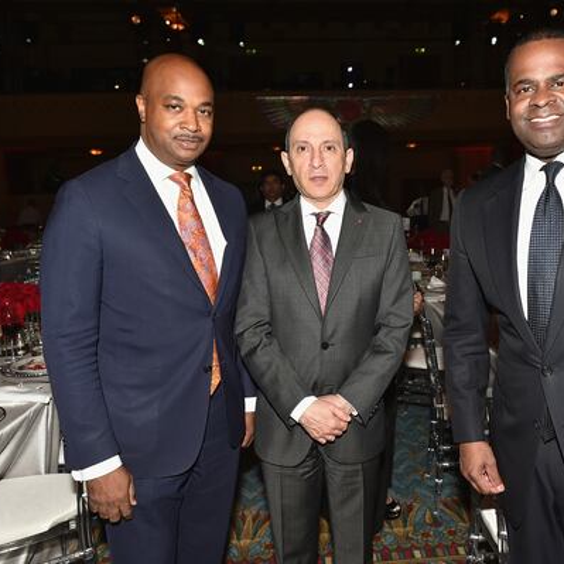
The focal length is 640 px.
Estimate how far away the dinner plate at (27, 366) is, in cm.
319.0
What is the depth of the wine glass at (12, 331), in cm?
343.6
